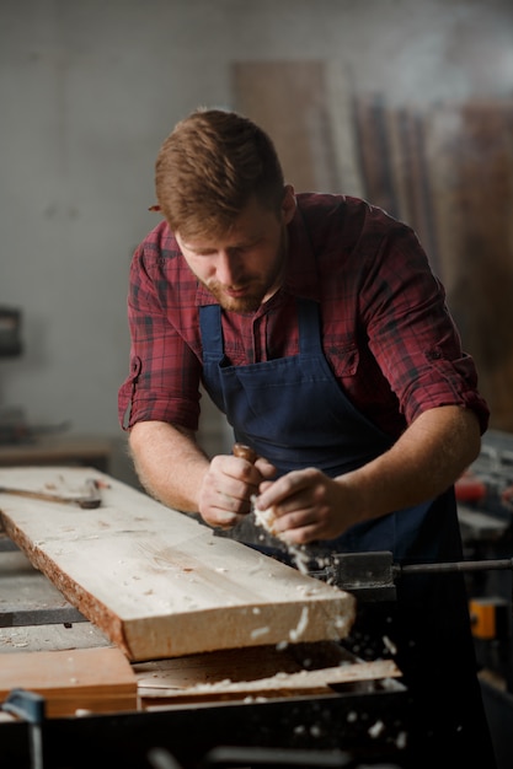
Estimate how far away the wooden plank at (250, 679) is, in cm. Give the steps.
Edges: (137, 684), (394, 661)
Physical span: about 30.4 cm
Apparent span = sqrt((394 - 137)^2 + (684 - 661)^2) = 258 px
Focal length: about 1560 px
Distance = focal length * physical span / apparent span = 1560 * 30.4 / 258 = 183.8 cm
